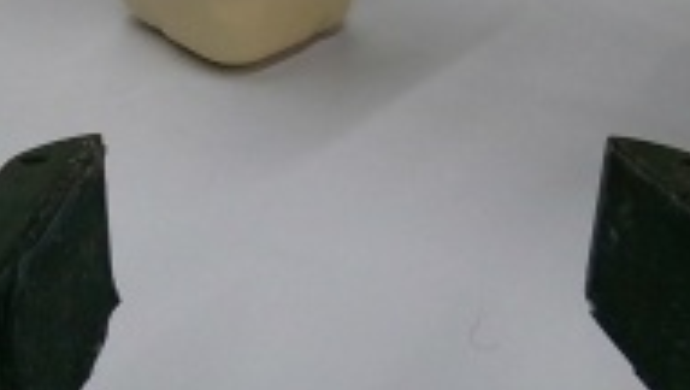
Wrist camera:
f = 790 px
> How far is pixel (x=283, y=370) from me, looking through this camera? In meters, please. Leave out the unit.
0.206
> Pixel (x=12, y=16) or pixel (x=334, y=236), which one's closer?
pixel (x=334, y=236)
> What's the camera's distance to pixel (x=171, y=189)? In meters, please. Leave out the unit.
0.257
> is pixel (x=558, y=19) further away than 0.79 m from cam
Nope
